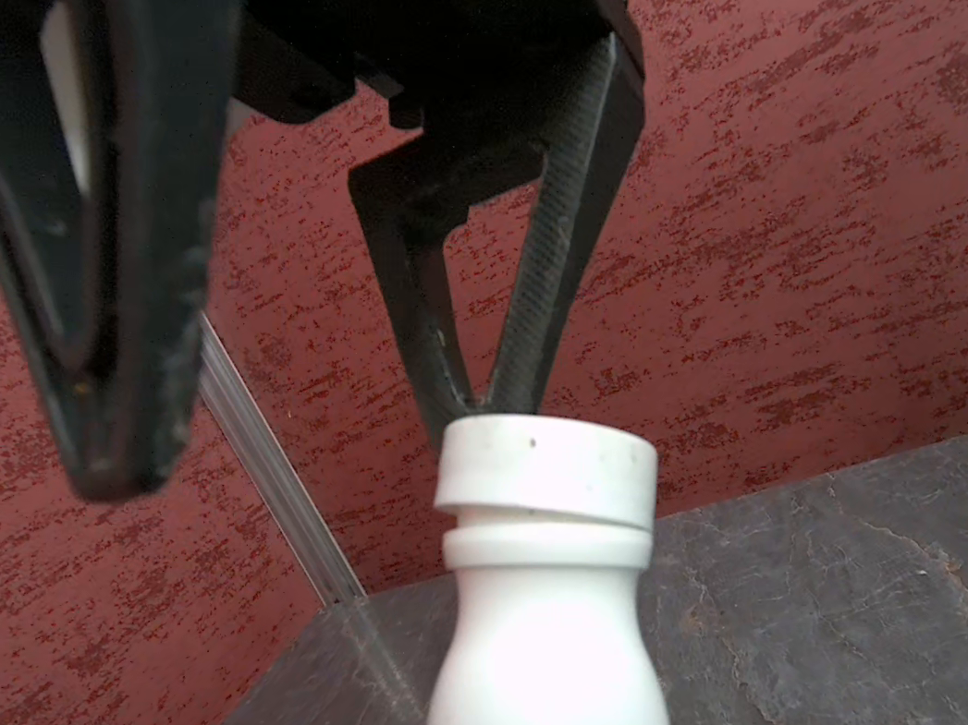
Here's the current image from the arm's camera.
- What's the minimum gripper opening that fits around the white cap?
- 1.1 cm
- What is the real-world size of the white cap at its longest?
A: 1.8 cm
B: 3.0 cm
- B
